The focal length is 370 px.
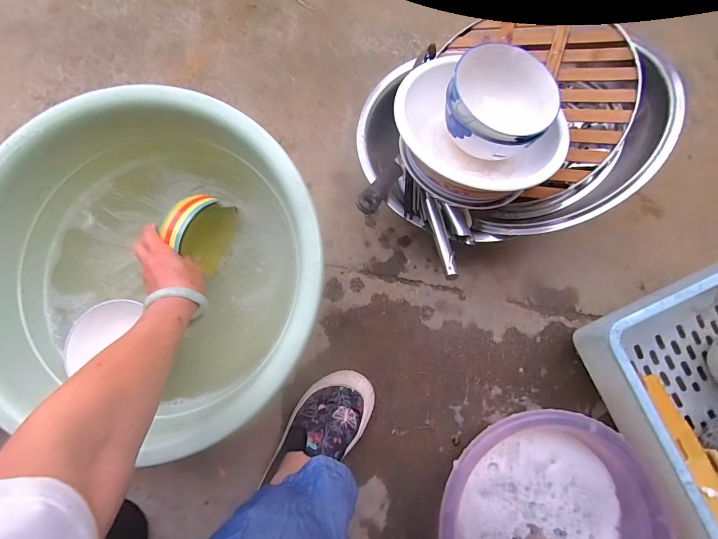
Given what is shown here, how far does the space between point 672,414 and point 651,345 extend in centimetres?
12.4

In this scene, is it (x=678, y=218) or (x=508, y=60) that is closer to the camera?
(x=508, y=60)

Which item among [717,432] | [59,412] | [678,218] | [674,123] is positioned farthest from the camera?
[678,218]

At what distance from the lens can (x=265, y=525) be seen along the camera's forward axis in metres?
0.231

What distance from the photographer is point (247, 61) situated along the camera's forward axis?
76.1 centimetres

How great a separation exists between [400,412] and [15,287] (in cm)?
58.0

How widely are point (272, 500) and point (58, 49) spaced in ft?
3.231

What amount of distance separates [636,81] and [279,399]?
68.8 centimetres

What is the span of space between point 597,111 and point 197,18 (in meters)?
0.809

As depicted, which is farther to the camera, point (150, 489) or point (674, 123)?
point (150, 489)

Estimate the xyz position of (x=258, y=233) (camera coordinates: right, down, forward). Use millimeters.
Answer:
(-153, -55, 558)

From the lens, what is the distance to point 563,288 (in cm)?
62.3

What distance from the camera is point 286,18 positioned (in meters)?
0.801

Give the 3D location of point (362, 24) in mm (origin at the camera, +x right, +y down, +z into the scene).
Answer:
(8, -525, 785)

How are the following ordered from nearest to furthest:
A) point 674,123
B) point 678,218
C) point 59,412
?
point 59,412 → point 674,123 → point 678,218

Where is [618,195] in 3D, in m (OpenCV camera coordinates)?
(0.326, -0.094, 0.462)

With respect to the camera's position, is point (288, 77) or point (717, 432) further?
point (288, 77)

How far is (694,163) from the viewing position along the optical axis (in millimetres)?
686

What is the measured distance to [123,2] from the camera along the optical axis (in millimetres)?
817

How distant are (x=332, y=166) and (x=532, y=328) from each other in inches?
17.65

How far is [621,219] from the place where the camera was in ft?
2.127

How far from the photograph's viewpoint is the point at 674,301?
449mm

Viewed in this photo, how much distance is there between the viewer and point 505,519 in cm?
52.3
